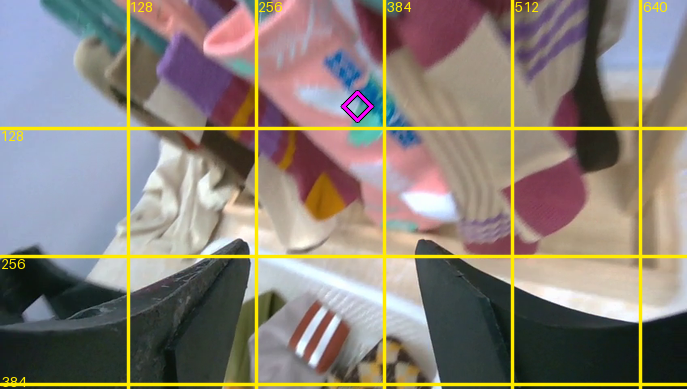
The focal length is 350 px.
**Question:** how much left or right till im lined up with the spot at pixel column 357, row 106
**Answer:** 1.3 cm right

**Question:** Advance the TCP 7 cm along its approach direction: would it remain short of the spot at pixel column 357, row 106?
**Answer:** Yes

